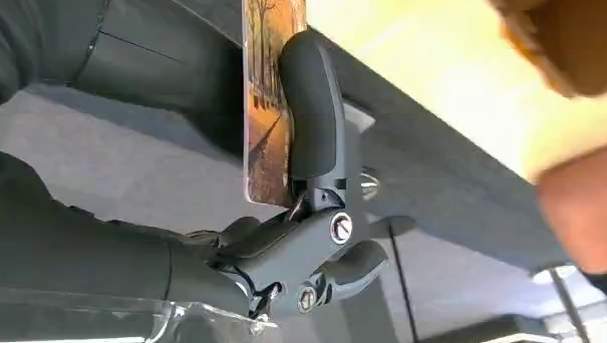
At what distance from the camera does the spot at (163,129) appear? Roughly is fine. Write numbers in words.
one hundred fifty-eight centimetres
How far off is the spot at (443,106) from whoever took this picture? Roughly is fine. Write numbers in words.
forty-one centimetres
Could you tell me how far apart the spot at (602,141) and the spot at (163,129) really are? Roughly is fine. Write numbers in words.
one hundred thirty-nine centimetres
